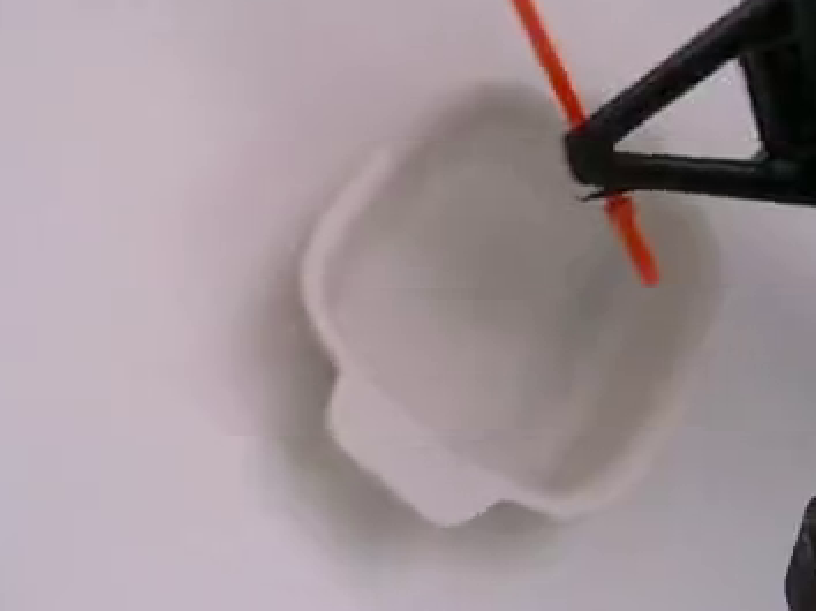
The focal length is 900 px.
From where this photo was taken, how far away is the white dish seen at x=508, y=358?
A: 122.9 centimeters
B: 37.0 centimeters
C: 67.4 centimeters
B
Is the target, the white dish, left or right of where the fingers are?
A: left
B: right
B
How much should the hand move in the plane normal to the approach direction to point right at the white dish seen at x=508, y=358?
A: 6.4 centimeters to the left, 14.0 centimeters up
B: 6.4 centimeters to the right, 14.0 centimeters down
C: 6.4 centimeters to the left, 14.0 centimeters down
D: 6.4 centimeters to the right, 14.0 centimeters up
B
